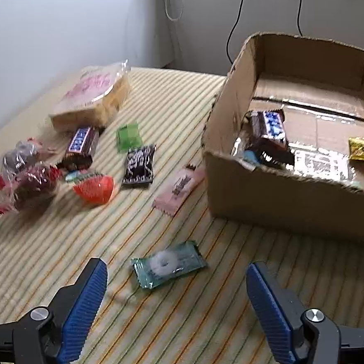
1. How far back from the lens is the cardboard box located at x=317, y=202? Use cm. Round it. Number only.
13
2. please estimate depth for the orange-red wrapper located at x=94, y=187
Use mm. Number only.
204
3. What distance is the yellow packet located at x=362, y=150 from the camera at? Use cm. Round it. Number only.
19
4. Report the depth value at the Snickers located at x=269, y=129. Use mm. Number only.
199
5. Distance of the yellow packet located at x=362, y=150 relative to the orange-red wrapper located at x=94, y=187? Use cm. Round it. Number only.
24
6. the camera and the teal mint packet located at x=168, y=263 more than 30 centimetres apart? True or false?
False.
